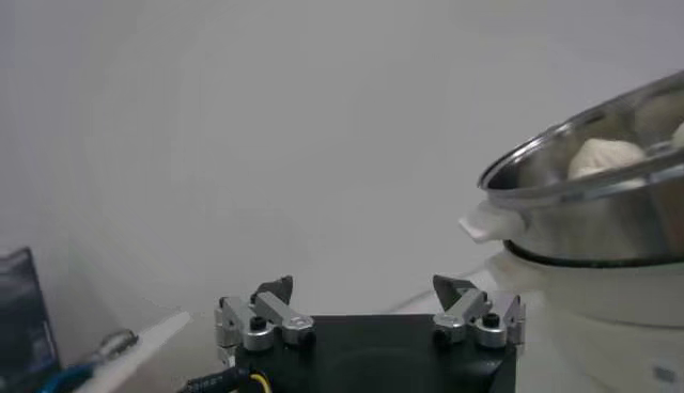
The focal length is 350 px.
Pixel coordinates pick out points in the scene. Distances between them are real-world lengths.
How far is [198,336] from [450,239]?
1.907 ft

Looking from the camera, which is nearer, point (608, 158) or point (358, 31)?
point (608, 158)

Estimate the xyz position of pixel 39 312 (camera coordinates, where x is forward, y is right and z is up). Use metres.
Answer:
(0.655, -0.569, -0.206)

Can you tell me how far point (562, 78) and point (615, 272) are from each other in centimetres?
51.4

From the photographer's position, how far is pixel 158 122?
0.71 metres

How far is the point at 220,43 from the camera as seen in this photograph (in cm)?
68.3

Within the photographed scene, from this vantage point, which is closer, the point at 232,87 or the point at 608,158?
the point at 608,158

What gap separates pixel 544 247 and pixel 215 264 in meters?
0.63

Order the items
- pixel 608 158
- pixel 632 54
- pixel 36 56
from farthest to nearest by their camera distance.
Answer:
pixel 36 56, pixel 632 54, pixel 608 158

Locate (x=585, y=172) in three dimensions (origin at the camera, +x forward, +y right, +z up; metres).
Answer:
(0.388, 0.270, 0.033)

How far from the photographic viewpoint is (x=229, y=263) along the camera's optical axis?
74.2cm

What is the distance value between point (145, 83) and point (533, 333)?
0.80 m

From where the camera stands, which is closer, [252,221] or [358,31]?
[358,31]

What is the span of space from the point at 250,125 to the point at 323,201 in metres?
0.21

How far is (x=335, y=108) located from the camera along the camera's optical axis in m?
0.68

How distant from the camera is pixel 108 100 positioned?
0.71 m

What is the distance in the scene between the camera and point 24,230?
2.523 ft

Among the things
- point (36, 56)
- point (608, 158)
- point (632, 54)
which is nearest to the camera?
point (608, 158)

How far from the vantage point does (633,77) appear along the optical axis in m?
0.62

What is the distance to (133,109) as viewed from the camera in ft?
2.34

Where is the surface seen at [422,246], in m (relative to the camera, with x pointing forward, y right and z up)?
(0.703, 0.161, -0.087)

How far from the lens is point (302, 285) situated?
735 mm

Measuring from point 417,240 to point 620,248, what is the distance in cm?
46.1
